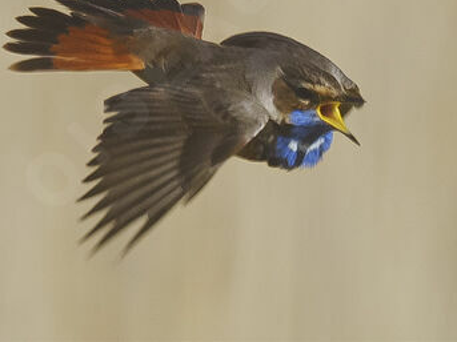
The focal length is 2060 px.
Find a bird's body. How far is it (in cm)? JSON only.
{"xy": [184, 100], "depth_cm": 72.8}
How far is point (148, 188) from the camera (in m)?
0.70
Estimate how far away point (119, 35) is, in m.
0.78
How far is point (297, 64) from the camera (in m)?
0.71
